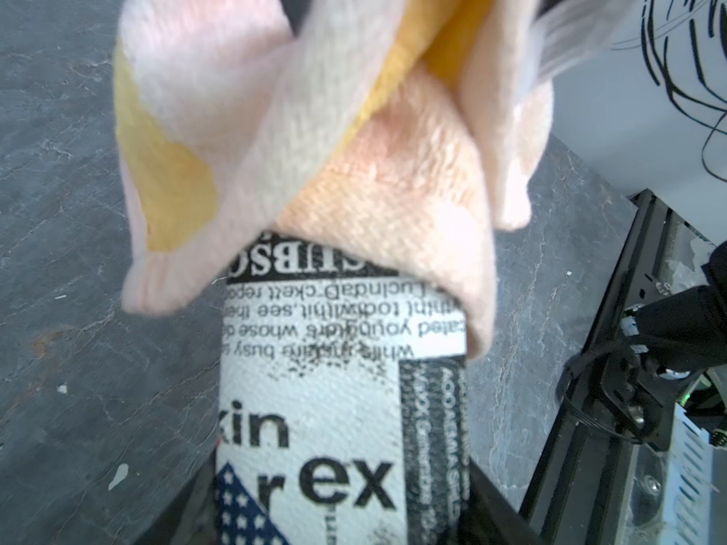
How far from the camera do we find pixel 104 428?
153 mm

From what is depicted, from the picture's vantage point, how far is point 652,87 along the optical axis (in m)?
0.46

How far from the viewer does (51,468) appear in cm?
13.8

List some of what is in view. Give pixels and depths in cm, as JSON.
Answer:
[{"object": "newsprint eyeglass case", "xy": [323, 401], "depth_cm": 6.1}, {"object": "peach cloth", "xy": [380, 188], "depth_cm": 6.1}]

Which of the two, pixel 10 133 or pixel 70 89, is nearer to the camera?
pixel 10 133

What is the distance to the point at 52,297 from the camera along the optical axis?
0.555 ft

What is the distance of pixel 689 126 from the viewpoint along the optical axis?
0.47 metres

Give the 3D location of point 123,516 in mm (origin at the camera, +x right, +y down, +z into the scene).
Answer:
(-119, 113, 141)

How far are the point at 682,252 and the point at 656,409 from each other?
0.995 ft

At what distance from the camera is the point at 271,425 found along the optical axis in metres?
0.06

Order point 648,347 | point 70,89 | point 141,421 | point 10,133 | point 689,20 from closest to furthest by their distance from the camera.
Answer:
point 141,421 < point 10,133 < point 70,89 < point 648,347 < point 689,20

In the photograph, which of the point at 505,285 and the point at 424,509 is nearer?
the point at 424,509

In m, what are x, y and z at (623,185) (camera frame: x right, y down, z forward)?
(0.424, -0.134, 0.534)

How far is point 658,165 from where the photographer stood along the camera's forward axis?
50.3 cm

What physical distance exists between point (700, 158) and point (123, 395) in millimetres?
729

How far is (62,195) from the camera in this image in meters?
0.20

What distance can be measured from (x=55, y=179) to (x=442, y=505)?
0.961 ft

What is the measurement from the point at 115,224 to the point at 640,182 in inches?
27.64
